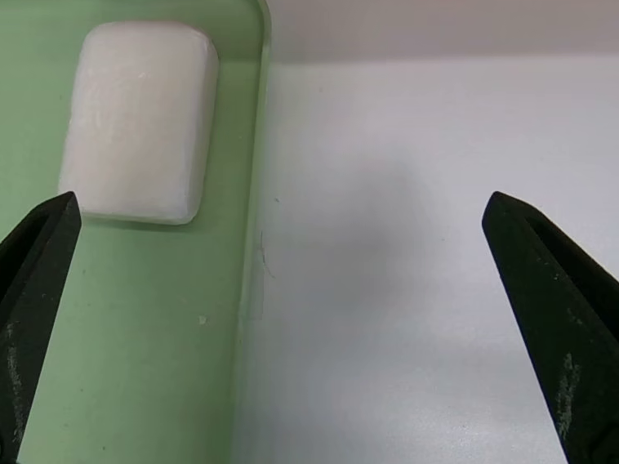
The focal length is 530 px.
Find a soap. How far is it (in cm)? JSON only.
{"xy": [139, 122], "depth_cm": 21.9}
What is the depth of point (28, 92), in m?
0.28
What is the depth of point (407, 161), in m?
0.23
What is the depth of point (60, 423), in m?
0.24
